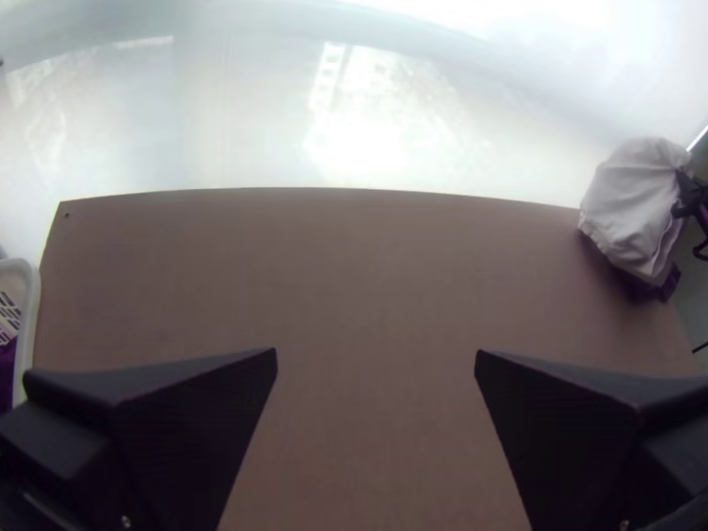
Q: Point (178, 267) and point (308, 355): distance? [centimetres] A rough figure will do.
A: ~17 cm
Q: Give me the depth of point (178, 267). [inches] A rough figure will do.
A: ~13 in
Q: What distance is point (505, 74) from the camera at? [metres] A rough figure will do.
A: ~0.49 m
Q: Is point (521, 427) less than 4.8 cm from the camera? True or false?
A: false
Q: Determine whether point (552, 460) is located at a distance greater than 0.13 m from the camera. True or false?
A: false
